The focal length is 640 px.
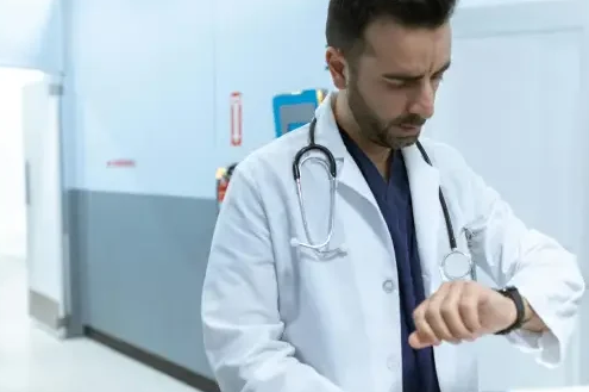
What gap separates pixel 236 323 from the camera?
87 centimetres

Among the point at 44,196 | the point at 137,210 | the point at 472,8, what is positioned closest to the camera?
the point at 472,8

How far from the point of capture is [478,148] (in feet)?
7.85

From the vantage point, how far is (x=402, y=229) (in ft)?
3.29

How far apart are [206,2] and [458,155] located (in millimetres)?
2559

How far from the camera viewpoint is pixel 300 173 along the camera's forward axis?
3.18 ft

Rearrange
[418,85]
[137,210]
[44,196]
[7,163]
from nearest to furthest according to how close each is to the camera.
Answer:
[418,85]
[137,210]
[44,196]
[7,163]

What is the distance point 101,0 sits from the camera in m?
4.23

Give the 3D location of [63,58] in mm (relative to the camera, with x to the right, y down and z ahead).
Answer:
(-1641, -973, 4542)

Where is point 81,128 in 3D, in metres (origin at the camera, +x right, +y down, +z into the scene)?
(-1.51, -0.48, 4.53)

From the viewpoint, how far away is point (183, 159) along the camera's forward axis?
11.8ft

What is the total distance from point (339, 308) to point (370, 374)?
0.10m

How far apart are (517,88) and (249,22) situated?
1.39 m

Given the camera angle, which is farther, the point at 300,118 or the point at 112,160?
the point at 112,160

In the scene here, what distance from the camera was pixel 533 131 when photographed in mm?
2263

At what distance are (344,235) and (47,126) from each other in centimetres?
412

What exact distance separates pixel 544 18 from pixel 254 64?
55.1 inches

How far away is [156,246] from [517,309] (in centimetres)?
317

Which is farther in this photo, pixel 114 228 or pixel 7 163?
pixel 7 163

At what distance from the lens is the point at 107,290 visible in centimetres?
433

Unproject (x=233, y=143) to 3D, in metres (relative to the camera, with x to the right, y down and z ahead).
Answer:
(-0.31, -0.27, 3.25)

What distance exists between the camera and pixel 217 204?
3.32 metres

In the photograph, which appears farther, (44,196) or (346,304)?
(44,196)
